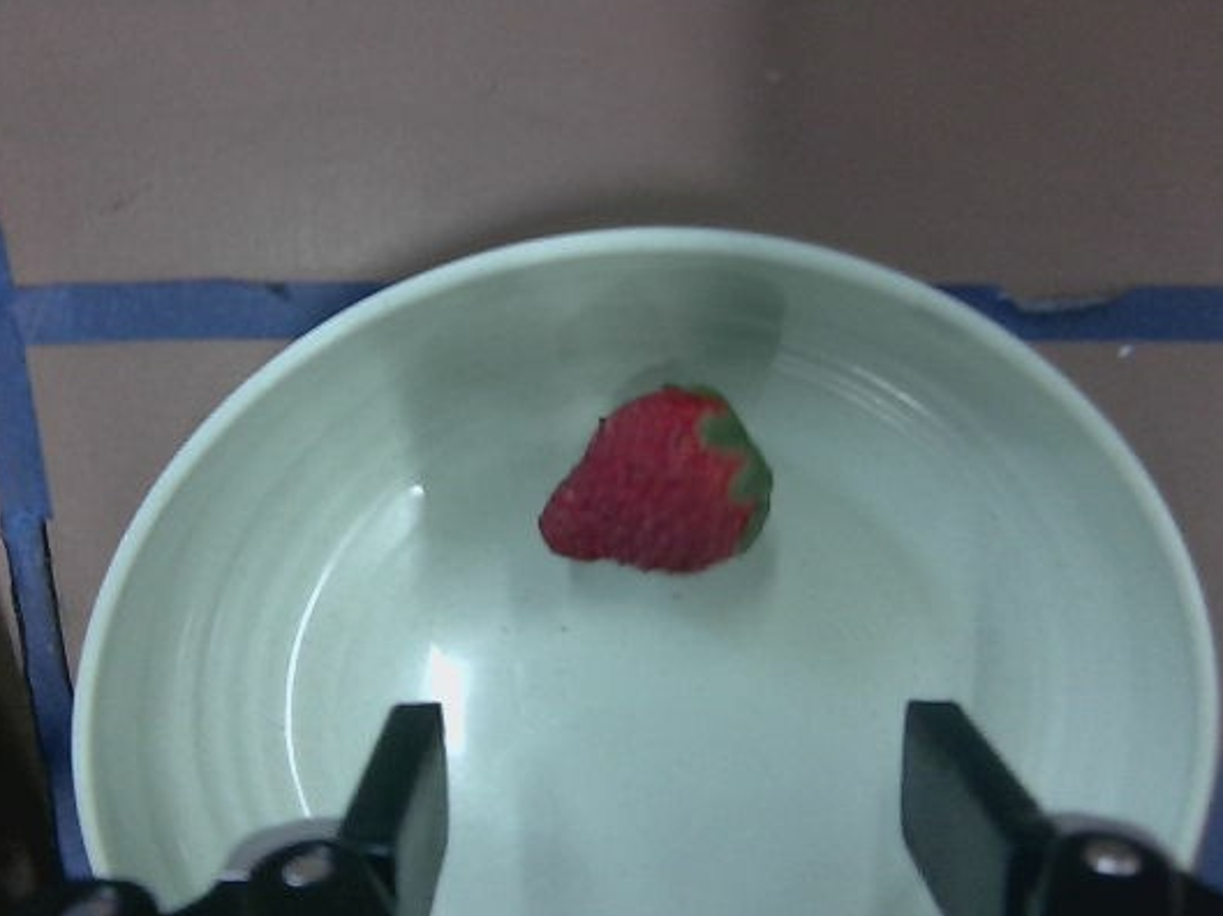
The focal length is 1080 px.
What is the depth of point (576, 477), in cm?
18.2
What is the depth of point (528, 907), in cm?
21.7
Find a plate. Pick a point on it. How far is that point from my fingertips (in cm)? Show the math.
Where the fingertips would meet: at (676, 751), depth ≈ 15.9 cm
Plate: at (680, 868), depth ≈ 21.5 cm
Ahead = object depth − fingertip depth = 21.5 − 15.9 = 5.6 cm
Right of the fingertips ≈ 0.5 cm
Down from the fingertips ≈ 3.7 cm
Distance = √(ahead² + right² + down²) = √(5.6² + 0.5² + 3.7²) = 6.7 cm
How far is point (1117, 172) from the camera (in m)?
0.180
